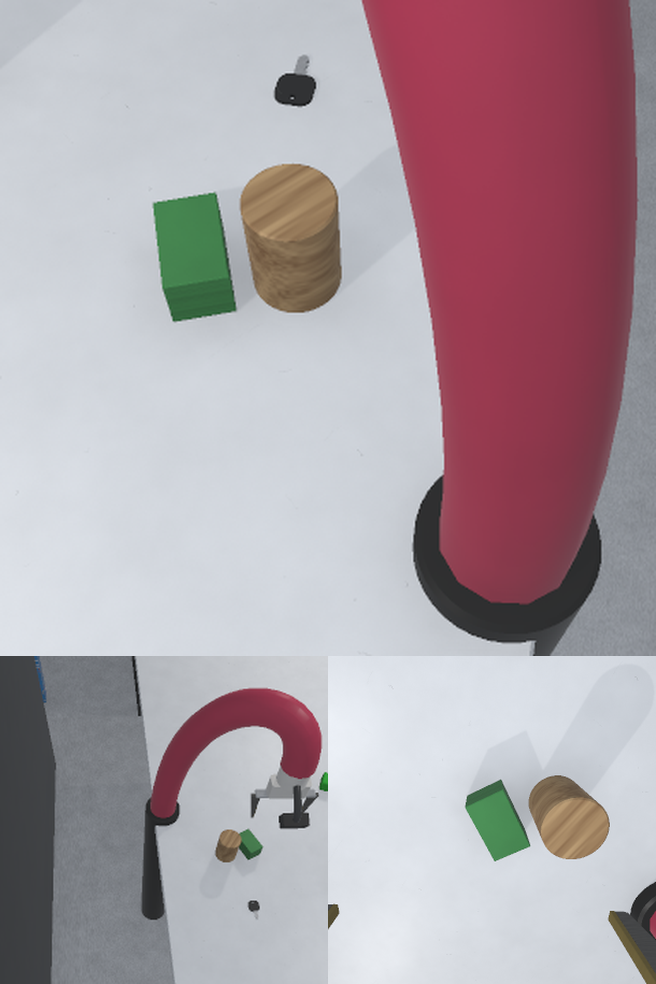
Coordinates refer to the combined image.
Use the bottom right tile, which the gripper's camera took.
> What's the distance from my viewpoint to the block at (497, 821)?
25.6 cm
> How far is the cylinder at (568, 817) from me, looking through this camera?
21.8 cm
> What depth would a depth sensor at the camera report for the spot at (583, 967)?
37.5 cm
